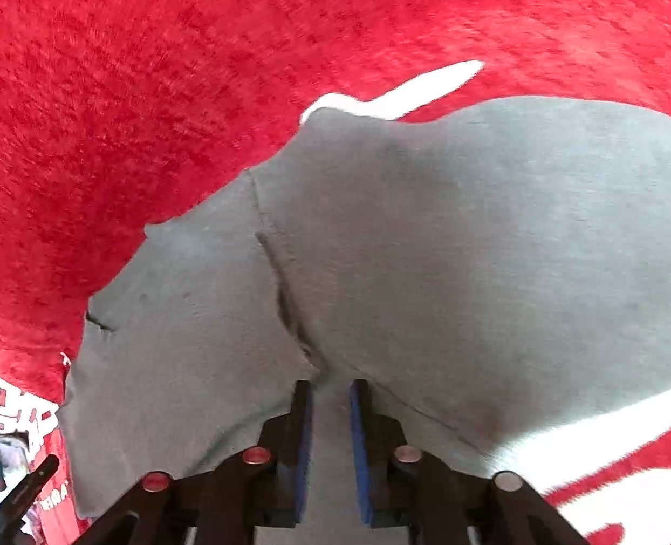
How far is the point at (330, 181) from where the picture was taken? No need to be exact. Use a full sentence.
In this image, the depth of the point at (330, 181) is roughly 167 millimetres.
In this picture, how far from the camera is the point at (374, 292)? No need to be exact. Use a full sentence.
Seen from the camera, the point at (374, 292) lies at a depth of 146 millimetres.
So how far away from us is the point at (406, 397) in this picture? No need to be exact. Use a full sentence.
The estimated depth of the point at (406, 397) from the camera is 129 millimetres.
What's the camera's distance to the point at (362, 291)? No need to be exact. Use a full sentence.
From the viewpoint of this photo, the point at (362, 291) is 148 millimetres away.
